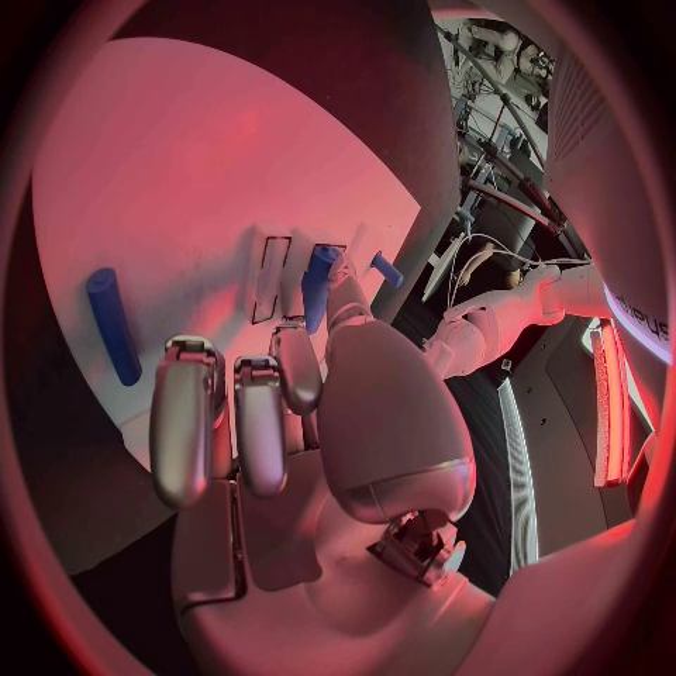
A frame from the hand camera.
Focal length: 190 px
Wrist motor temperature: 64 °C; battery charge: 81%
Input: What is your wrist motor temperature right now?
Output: My wrist motor temperature is 64 °C.
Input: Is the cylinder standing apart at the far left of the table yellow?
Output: No, the cylinder at the far left is blue.
Input: Looking at this photo, would you say the spot at pixel (x=433, y=224) is nearer to the camera than the spot at pixel (x=378, y=262)? True or false?
Output: false
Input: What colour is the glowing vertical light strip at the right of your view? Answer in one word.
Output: Red
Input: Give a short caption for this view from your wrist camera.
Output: Robot hand reaching over a tabletop
Input: Camera distance of the blue cylindrical peg at (x=318, y=289), in centimeters? Number only.
Output: 13.5
Input: dist the blue cylindrical peg at (x=318, y=289) to the spot at pixel (x=265, y=218), in centimeters? Number only.
Output: 5.4
